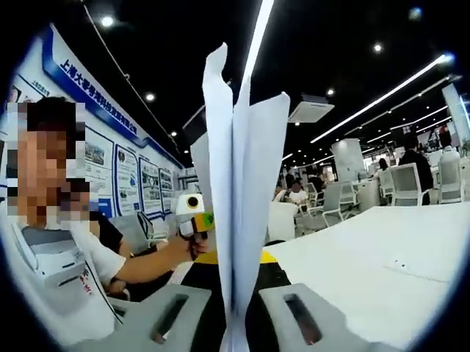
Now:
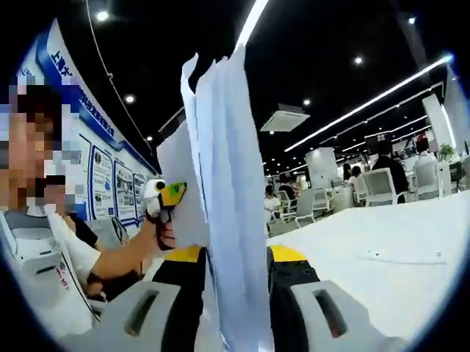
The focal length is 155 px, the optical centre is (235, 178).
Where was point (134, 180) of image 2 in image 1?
[160, 175]
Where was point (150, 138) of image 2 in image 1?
[174, 133]
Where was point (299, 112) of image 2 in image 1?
[323, 102]
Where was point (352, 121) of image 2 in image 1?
[376, 111]
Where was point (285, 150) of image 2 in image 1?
[311, 142]
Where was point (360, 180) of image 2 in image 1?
[386, 175]
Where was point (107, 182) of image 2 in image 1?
[132, 179]
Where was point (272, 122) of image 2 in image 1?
[297, 114]
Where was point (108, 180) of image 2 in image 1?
[133, 177]
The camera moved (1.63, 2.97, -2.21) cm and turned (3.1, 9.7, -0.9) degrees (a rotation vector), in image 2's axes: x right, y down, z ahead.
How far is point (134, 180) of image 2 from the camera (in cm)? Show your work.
In image 1: (160, 175)
Lens distortion: too large to triangulate
Depth ≈ 318.2 cm
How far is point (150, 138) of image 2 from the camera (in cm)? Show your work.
In image 1: (174, 133)
Lens distortion: too large to triangulate
Depth ≈ 367.7 cm
